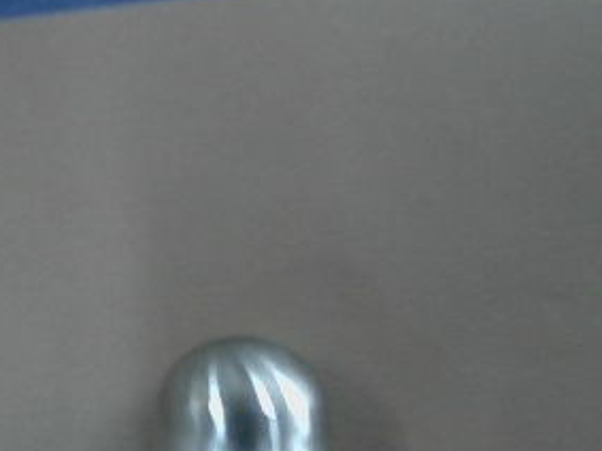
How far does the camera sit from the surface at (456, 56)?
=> ~0.156 m.
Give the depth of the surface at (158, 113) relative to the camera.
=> ~0.150 m.
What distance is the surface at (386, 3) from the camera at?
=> ~0.154 m.
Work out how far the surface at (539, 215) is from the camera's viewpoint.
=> ~0.158 m.
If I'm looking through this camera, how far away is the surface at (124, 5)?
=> ~0.149 m.
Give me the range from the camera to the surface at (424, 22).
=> ~0.155 m.
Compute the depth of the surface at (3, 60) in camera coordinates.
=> ~0.147 m.
